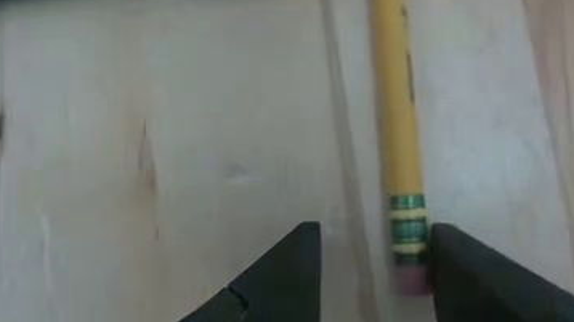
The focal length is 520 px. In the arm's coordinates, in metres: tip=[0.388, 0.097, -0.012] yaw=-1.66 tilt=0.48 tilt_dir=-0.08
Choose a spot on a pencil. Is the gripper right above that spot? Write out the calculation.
Pencil: pixel (401, 156)
Where the gripper would land: (376, 241)
Gap right in the picture ≈ 0.005 m
Gap up in the picture ≈ 0.019 m
Picture right, in the arm's axes = (cos(yaw), sin(yaw)) = (cos(-1.66), sin(-1.66)) = (-0.089, -0.996)
Picture up, in the arm's axes = (-sin(yaw), cos(yaw)) = (0.996, -0.089)
Move = gap right × picture right + gap up × picture up = 0.005 × (-0.089, -0.996) + 0.019 × (0.996, -0.089) = (0.018, -0.007) m
Target = tip + move = (0.388, 0.097) + (0.018, -0.007) = (0.406, 0.090) m
Distance to move = √(0.018² + (-0.007)²) = 0.019 m
Lined up (within 0.02 m)? 0.019 < 0.02, so yes
